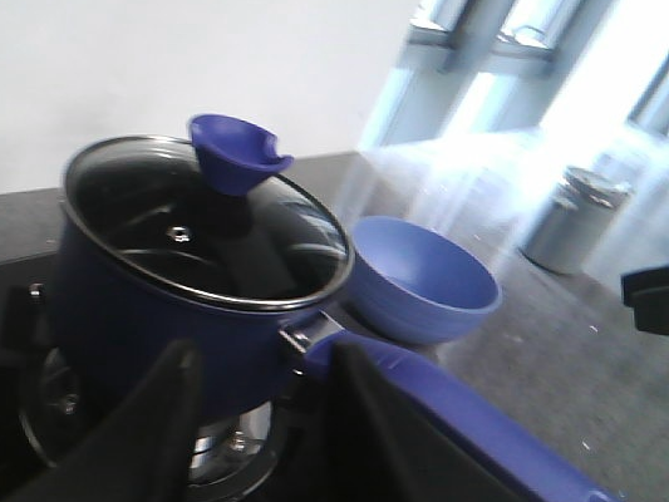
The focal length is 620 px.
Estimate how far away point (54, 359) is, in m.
0.398
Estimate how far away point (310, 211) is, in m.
0.365
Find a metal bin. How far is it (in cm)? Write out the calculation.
Pixel: (576, 215)
Edges: (547, 270), (602, 175)
Size in pixels = sqrt((602 - 547)**2 + (270 - 175)**2) = 110 px
Physical size ~ 14.2 cm
Depth = focal length * physical size / size in pixels = 620 * 14.2 / 110 = 80.0 cm
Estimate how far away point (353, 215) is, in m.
0.761
